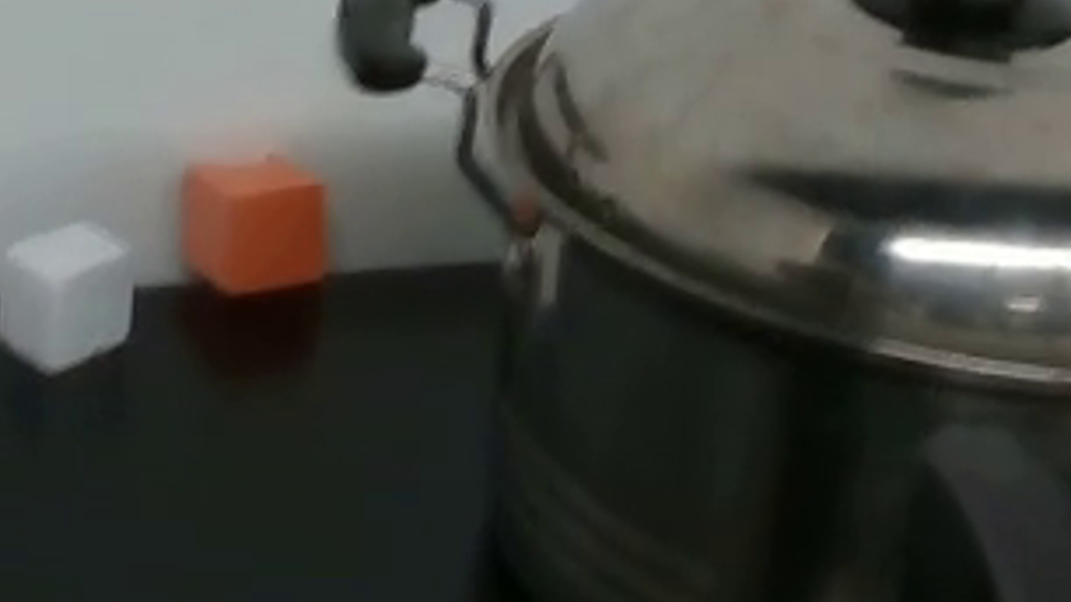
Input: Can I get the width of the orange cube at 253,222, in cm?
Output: 4.9 centimeters
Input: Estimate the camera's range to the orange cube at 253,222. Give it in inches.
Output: The orange cube at 253,222 sits about 27.2 inches away.
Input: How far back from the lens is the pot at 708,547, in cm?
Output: I'd estimate 48.4 centimeters.
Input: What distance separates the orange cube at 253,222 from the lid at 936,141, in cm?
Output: About 27.7 centimeters, straight-line.
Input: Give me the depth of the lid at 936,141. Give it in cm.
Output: About 45.8 centimeters from the camera.
